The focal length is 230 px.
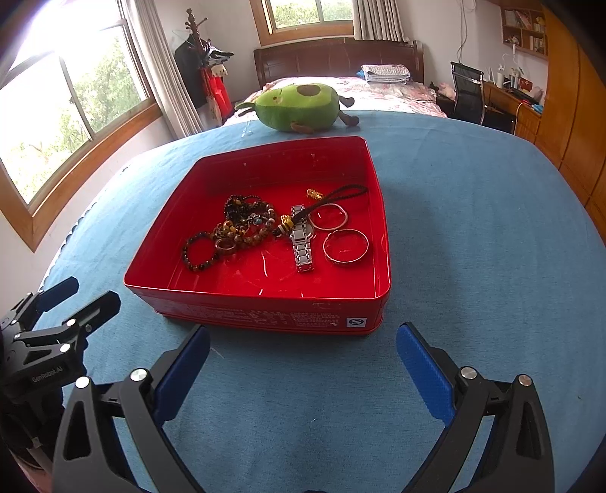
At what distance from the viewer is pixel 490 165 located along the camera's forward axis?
30.2cm

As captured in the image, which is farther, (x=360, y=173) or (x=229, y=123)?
(x=229, y=123)

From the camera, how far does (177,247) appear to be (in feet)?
0.908

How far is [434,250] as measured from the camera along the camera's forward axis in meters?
0.225

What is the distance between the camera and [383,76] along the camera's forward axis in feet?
4.886

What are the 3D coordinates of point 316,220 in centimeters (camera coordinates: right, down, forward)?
(1.8, -4.7, 28.0)

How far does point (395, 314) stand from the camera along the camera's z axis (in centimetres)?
19.5

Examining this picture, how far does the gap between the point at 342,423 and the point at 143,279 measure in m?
0.243

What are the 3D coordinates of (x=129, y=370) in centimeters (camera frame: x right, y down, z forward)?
(-20.3, 13.1, 19.5)

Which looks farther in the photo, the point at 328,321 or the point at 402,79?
the point at 402,79

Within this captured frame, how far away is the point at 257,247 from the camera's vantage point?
0.271 meters

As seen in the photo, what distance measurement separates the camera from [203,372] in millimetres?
190

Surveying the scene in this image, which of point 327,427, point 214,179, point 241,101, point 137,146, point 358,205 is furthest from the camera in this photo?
point 241,101

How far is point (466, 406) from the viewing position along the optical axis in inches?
1.76

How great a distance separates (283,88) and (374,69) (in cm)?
188.5

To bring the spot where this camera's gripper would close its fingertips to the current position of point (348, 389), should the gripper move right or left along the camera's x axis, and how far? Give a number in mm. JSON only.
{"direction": "right", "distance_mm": 36}

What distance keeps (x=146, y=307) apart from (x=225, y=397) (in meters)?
0.160

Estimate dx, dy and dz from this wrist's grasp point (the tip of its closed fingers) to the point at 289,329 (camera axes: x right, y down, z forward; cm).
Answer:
(-1.2, 2.4, 6.6)

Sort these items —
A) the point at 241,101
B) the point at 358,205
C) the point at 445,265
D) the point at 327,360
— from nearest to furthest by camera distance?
the point at 327,360 → the point at 445,265 → the point at 358,205 → the point at 241,101

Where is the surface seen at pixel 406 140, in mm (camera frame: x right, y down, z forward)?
(199, -226, 371)

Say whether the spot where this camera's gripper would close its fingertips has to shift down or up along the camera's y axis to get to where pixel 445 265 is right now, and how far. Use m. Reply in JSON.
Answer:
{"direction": "up", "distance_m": 0.030}

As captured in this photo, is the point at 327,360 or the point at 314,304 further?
the point at 327,360

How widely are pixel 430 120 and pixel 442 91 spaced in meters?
2.163

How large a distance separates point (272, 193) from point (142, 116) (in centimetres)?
182.4

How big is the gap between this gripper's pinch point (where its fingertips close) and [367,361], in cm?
8.7

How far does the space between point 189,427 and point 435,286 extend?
0.273 metres

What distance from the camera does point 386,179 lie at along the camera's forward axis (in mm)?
306
